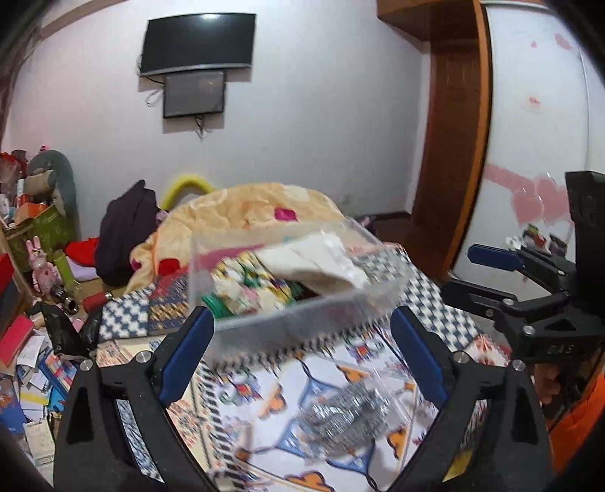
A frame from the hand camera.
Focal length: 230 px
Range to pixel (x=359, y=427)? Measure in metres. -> 0.16 m
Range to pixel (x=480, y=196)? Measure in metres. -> 1.07 m
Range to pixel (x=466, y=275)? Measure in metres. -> 1.23 m
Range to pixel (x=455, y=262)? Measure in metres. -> 1.33 m
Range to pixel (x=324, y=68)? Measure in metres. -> 1.38 m
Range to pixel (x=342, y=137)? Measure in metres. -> 1.73 m
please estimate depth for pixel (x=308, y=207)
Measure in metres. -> 0.91 m
